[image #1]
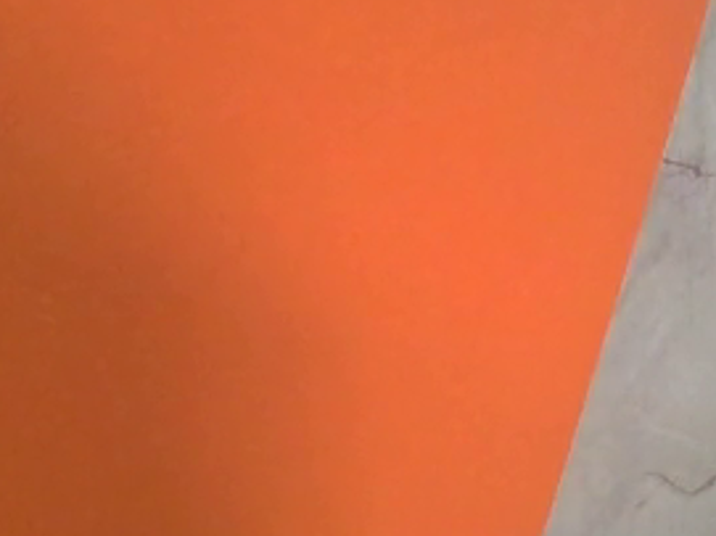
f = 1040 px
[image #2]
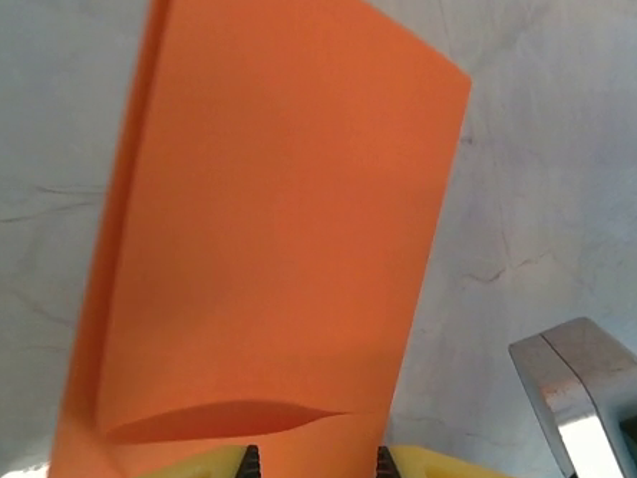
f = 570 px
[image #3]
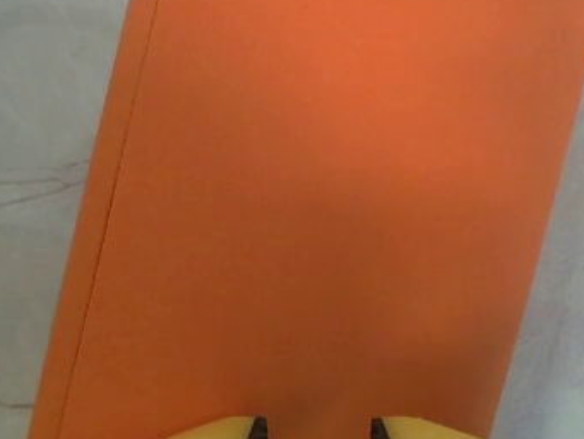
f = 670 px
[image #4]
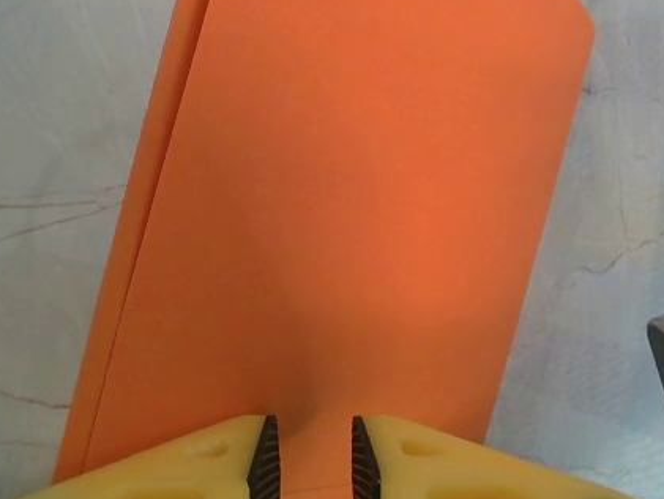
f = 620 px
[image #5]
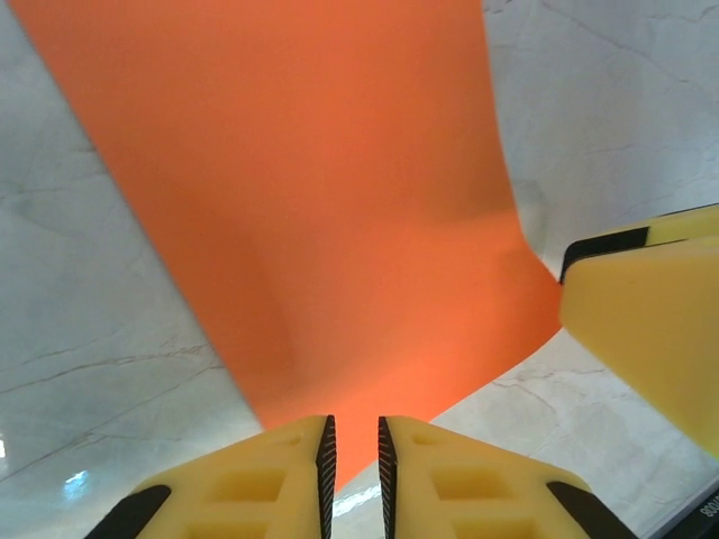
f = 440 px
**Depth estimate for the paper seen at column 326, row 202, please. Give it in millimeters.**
about 105 millimeters

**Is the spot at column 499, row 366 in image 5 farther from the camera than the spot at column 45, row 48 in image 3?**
yes

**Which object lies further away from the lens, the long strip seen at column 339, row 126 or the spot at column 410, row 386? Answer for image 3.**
the spot at column 410, row 386

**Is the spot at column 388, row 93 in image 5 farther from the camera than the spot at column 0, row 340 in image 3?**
yes

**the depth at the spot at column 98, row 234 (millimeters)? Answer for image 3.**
about 74 millimeters

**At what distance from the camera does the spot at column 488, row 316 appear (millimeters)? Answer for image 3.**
about 128 millimeters

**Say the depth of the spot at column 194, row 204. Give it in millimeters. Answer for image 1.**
about 88 millimeters

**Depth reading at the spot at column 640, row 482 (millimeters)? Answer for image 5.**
about 216 millimeters

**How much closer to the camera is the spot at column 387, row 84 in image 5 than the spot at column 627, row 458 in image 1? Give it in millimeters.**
49 millimeters

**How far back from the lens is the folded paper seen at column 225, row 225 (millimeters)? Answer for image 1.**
about 91 millimeters

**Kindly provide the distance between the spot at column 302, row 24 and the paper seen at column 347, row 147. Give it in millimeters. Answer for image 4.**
about 20 millimeters

